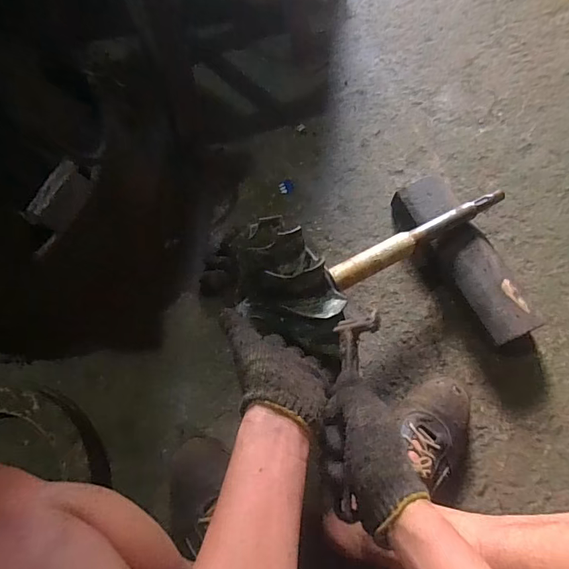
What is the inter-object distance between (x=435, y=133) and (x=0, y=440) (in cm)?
93.1

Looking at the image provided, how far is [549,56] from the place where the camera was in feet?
2.812

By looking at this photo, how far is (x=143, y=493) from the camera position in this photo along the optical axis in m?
0.650

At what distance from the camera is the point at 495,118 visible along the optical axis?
82.0 cm

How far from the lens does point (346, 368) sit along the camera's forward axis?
466 millimetres

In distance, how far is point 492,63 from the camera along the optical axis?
0.861 metres

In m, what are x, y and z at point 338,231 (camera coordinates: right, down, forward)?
(0.097, -0.096, 0.772)

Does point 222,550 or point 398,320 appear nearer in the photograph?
point 222,550

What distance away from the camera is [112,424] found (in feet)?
2.219

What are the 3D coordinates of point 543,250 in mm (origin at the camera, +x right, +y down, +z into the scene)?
(445, -58, 736)

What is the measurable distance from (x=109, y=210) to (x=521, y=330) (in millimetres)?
656

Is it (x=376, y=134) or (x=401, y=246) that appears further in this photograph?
(x=376, y=134)

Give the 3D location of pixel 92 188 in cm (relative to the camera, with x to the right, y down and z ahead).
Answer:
(-27.6, -13.8, 61.4)

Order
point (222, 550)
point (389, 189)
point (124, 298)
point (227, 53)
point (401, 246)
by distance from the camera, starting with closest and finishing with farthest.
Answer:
1. point (222, 550)
2. point (401, 246)
3. point (124, 298)
4. point (389, 189)
5. point (227, 53)

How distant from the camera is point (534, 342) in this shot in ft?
2.287

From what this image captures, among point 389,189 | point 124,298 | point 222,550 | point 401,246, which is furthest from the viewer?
point 389,189

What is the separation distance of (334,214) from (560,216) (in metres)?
0.398

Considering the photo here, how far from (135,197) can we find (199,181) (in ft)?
0.422

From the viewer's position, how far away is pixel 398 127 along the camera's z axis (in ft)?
2.700

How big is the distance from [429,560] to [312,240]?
20.77 inches

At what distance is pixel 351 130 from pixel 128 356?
0.584 m

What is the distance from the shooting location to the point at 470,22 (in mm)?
896

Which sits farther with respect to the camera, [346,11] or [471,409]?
[346,11]
